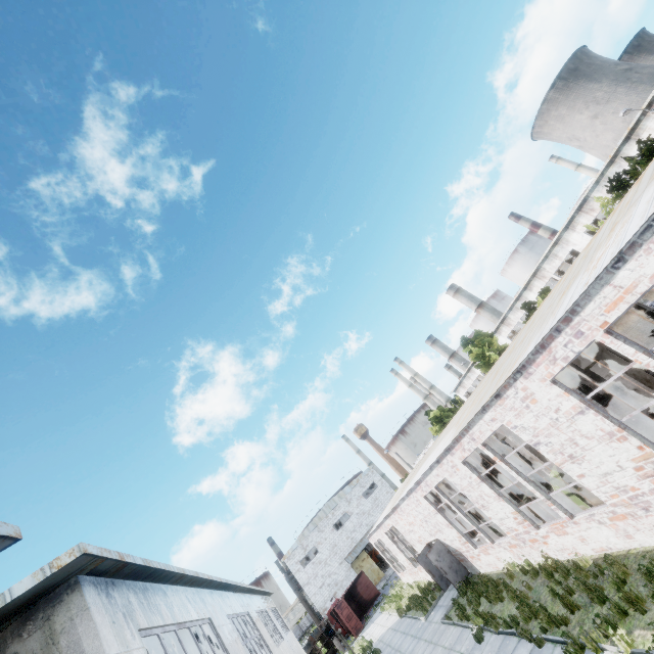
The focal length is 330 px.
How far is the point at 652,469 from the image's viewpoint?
740cm

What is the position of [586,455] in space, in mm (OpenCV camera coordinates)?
(6746, 3340, 8516)

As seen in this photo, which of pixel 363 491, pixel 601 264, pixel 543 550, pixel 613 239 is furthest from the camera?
pixel 363 491

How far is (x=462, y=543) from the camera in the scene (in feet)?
54.9

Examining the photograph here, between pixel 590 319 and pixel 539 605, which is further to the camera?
pixel 539 605

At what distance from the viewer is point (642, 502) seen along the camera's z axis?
801 cm

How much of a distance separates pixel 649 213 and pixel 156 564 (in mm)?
11834

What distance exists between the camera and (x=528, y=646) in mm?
9641

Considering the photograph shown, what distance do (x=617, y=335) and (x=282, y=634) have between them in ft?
90.1

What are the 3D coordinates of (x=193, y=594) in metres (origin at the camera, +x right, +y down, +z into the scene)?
(-4.14, 8.30, 10.16)

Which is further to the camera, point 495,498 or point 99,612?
point 495,498

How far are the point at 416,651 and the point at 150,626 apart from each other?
16.9 m

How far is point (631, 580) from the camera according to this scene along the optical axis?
26.8 ft

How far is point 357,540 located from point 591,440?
4878cm

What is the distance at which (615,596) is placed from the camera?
8.24 metres

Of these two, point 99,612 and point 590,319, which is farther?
point 590,319

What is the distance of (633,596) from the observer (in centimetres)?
736

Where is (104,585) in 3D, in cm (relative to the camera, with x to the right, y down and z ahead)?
(-399, 463, 586)

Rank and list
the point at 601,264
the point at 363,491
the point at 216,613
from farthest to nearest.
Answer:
the point at 363,491
the point at 216,613
the point at 601,264

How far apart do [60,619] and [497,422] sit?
10.9 metres

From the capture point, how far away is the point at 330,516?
1955 inches

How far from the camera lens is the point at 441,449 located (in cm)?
1423

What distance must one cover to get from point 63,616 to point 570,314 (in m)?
10.5
